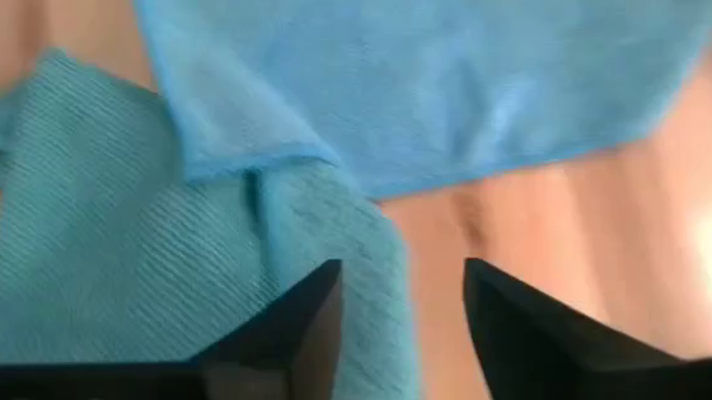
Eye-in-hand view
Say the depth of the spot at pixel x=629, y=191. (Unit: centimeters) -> approximately 19.7 cm
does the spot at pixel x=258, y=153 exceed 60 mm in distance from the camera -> yes
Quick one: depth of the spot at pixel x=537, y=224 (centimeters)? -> approximately 18.8 cm
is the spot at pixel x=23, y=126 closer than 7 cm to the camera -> no
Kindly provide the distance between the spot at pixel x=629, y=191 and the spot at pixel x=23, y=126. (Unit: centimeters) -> approximately 26.4 cm
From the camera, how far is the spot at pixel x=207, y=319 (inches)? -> approximately 5.2 in
